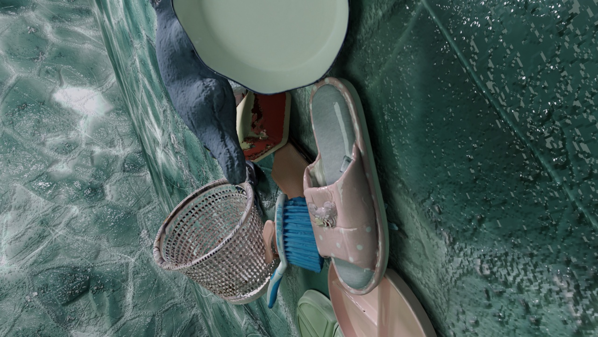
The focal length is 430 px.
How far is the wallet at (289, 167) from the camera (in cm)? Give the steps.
Opposite edges: (296, 140), (284, 193)
True size ≈ 8.7 cm
Apparent size = sqrt((296 - 284)^2 + (193 - 140)^2) = 54 px
Distance = focal length * true size / apparent size = 430 * 8.7 / 54 = 69.3 cm
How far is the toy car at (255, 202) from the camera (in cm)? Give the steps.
Opposite edges: (235, 185), (263, 215)
True size ≈ 8.8 cm
Apparent size = sqrt((263 - 235)^2 + (215 - 185)^2) = 41 px
Distance = focal length * true size / apparent size = 430 * 8.8 / 41 = 92.3 cm
